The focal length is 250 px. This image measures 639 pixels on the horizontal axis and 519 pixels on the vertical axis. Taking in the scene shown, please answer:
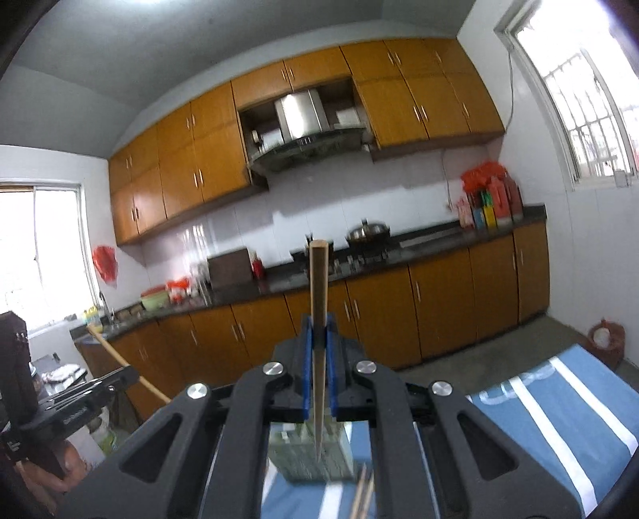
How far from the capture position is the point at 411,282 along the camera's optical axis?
1.378m

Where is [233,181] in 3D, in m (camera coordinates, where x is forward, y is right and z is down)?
(1.622, -0.605, -0.570)

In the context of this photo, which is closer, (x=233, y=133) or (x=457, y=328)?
(x=457, y=328)

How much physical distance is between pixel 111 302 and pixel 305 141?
2.191 meters

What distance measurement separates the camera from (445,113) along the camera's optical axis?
137.7 centimetres

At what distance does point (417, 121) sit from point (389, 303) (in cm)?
125.8

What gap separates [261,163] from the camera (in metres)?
1.597

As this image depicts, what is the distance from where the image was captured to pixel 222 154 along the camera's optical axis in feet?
5.265

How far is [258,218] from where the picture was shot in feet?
6.644

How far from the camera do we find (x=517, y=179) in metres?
1.403

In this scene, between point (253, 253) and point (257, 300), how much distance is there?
0.665 metres

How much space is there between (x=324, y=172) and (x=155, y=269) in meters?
2.009

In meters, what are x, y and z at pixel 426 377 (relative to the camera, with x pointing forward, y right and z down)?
(1.321, 0.683, 0.742)

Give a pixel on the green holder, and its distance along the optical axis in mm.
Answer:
(307, 458), 282 mm

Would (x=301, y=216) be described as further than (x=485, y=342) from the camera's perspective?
Yes

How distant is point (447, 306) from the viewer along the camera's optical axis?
4.491ft

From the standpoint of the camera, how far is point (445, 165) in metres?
1.771

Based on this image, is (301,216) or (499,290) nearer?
(499,290)
